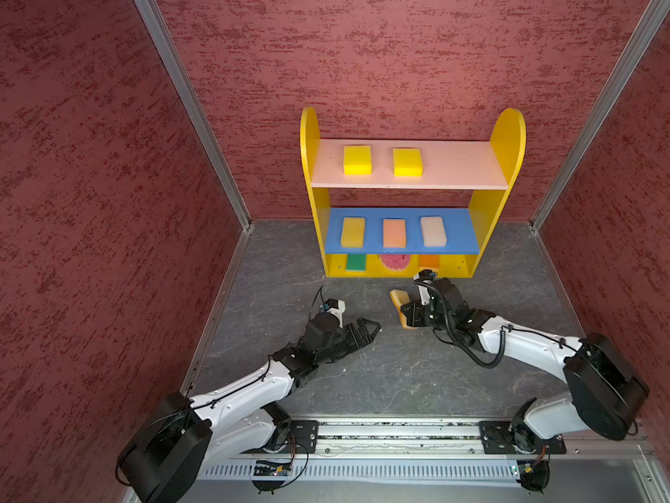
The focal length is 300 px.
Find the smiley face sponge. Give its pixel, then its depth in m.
(392, 262), 1.048 m
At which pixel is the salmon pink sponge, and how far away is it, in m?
(394, 230), 0.983 m
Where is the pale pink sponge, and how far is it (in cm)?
(434, 230), 99.1 cm
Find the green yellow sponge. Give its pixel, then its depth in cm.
(356, 262), 107.1 cm
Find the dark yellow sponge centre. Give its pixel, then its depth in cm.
(353, 234), 98.0 cm
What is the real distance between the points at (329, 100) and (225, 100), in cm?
30.9
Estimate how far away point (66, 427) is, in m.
0.549
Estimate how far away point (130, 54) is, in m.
0.690
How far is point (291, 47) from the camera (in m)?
0.787
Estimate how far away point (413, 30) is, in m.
0.754
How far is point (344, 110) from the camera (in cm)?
91.6
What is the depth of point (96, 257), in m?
0.608
